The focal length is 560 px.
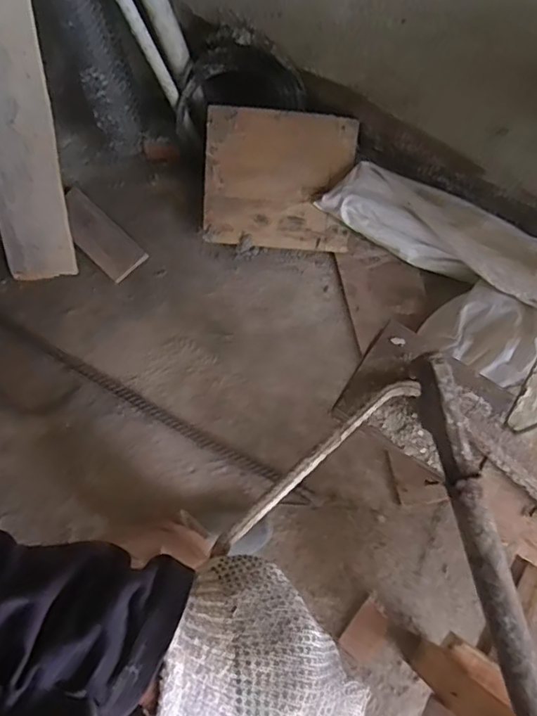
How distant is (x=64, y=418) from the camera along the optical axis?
1332 mm

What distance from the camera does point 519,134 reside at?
46.18 inches

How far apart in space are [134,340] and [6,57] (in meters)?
0.651

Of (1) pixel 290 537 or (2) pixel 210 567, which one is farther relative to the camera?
(1) pixel 290 537

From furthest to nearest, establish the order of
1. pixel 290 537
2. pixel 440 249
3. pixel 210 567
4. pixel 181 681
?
pixel 440 249
pixel 290 537
pixel 210 567
pixel 181 681

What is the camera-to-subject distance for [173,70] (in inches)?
54.63

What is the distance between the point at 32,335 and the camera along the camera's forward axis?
138.5 centimetres

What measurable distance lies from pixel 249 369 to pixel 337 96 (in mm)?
695

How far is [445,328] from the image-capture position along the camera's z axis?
135.6 cm

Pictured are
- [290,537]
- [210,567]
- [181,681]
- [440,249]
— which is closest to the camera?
[181,681]

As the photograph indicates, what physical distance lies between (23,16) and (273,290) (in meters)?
0.772

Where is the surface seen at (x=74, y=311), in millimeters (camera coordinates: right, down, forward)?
(-486, -116, 1411)

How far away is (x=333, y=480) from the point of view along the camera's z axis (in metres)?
1.325

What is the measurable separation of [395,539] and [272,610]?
1.074m

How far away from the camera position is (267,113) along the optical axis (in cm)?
140.9

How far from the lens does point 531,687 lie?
0.294 metres

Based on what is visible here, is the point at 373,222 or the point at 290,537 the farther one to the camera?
the point at 373,222

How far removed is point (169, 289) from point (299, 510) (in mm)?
641

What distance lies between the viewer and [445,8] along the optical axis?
1.017 meters

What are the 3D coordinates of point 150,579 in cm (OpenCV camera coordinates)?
(-6.4, 12.0, 30.5)

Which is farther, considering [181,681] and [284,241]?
[284,241]

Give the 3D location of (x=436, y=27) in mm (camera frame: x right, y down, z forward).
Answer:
(318, -624, 1060)

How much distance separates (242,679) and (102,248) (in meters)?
1.341
